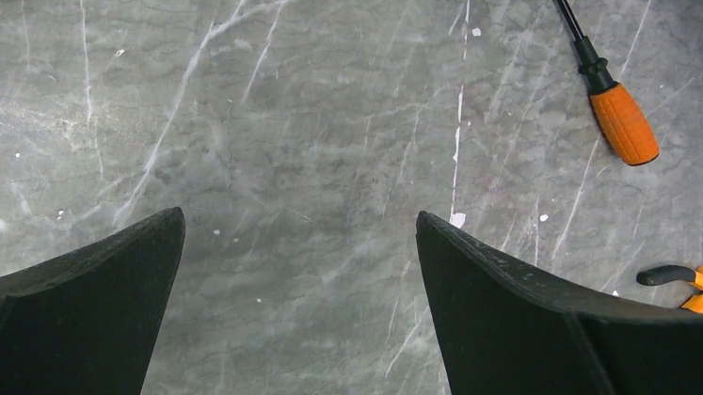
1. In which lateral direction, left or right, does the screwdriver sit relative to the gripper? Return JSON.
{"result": "right"}
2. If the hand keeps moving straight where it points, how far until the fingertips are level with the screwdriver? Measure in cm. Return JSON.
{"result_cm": 13.3}
